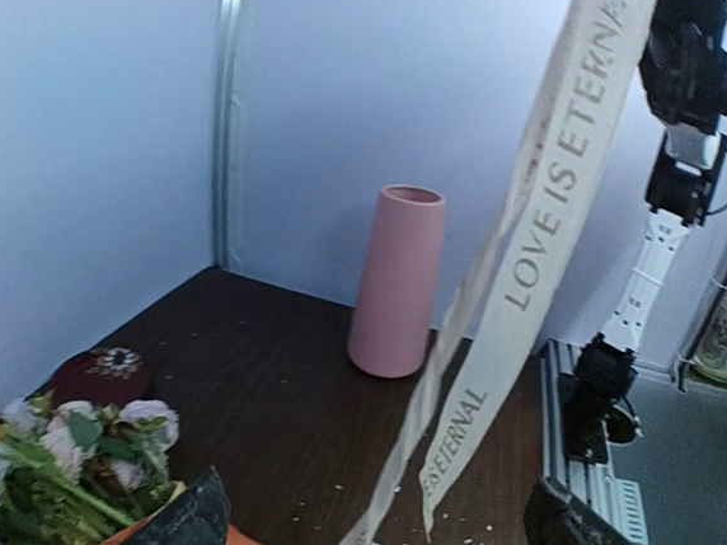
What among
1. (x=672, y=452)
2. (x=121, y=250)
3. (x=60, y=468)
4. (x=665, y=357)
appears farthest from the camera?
(x=665, y=357)

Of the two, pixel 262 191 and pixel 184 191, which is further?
pixel 262 191

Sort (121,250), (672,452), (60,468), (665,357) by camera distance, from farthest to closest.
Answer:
(665,357) → (121,250) → (672,452) → (60,468)

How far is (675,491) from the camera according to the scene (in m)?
0.442

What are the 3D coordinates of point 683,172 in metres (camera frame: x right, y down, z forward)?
(0.402, -0.130, 0.427)

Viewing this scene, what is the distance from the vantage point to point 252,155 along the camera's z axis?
2.728ft

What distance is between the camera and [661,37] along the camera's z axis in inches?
8.14

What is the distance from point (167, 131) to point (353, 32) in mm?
374

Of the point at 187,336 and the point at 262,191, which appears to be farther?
the point at 262,191

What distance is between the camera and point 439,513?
0.427m

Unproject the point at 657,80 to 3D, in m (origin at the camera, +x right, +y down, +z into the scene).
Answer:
(0.232, -0.154, 0.261)

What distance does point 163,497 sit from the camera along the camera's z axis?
36.5 cm

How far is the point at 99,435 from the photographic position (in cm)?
37.9

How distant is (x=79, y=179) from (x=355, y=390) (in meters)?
0.514

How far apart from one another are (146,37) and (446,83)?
505 mm

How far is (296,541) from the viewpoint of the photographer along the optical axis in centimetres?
37.8

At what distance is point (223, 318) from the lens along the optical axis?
0.724 metres

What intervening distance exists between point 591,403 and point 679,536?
23.9cm

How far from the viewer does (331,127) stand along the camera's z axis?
76.0 centimetres

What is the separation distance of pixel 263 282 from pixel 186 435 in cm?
41.9

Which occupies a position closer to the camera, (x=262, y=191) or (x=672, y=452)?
(x=672, y=452)

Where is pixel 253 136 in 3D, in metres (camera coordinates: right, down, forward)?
(-0.222, -0.274, 0.816)

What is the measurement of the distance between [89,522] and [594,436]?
0.659 m
